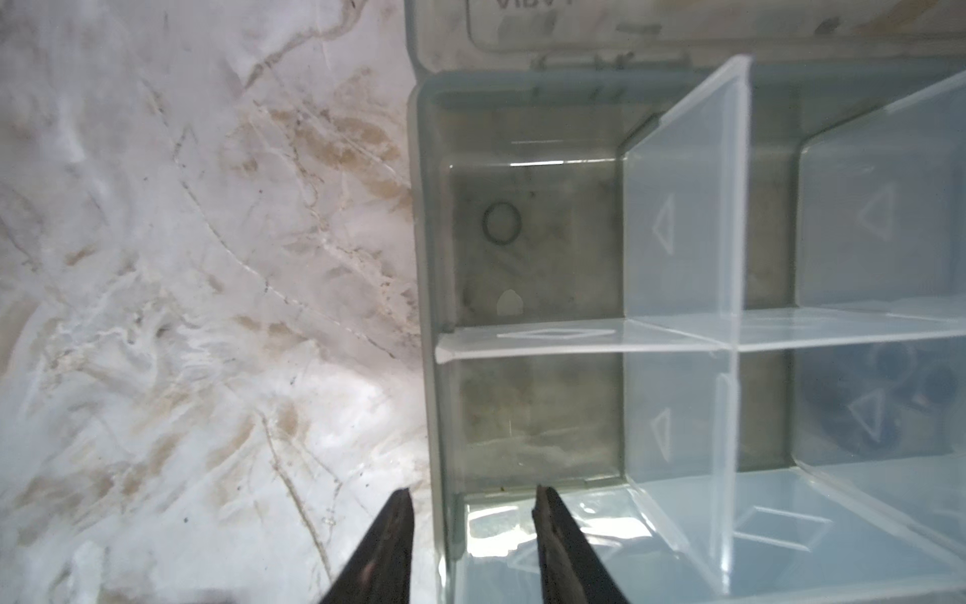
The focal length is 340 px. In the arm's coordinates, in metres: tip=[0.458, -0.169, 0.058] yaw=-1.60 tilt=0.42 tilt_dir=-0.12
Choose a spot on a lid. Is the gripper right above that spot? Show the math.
Lid: at (464, 34)
Going straight down, the gripper lands at: (469, 442)
Error right in the picture: about -0.001 m
Error up in the picture: about 0.150 m
Picture right, in the arm's axes = (cos(yaw), sin(yaw)) = (cos(-1.60), sin(-1.60)) = (-0.029, -1.000)
Picture up, in the arm's axes = (-sin(yaw), cos(yaw)) = (1.000, -0.029)
Move = error right * picture right + error up * picture up = -0.001 * (-0.029, -1.000) + 0.150 * (1.000, -0.029) = (0.150, -0.003) m
New position = tip + move = (0.458, -0.169) + (0.150, -0.003) = (0.608, -0.172) m
Distance to move = sqrt(0.150^2 + (-0.003)^2) = 0.150 m
Lined up (within 0.02 m)? 0.150 >= 0.02, so no
